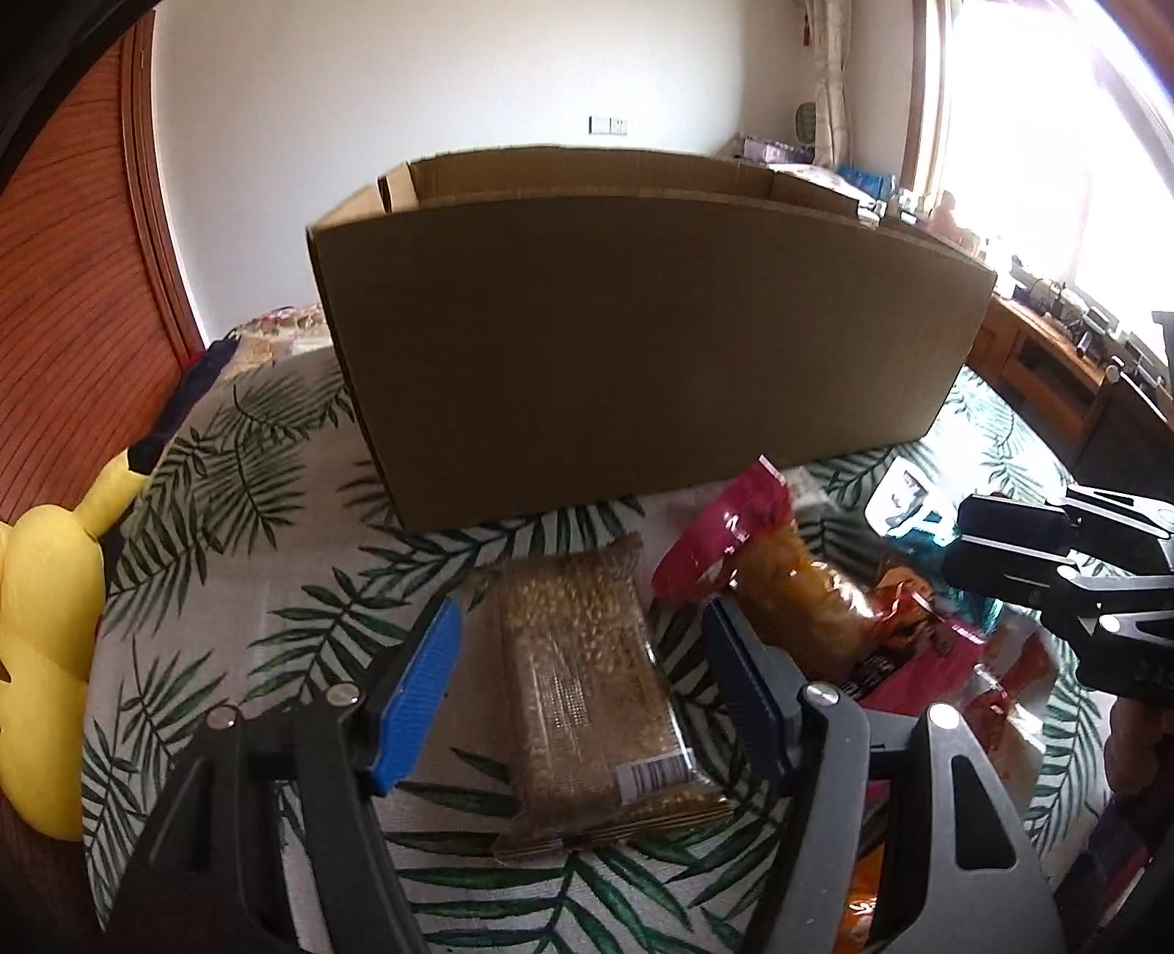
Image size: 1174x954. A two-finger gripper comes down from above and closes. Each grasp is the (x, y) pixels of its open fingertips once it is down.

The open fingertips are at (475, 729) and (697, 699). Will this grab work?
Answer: Yes

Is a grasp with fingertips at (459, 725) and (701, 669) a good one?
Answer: Yes

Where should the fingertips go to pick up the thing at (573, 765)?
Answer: [[473, 692], [683, 658]]

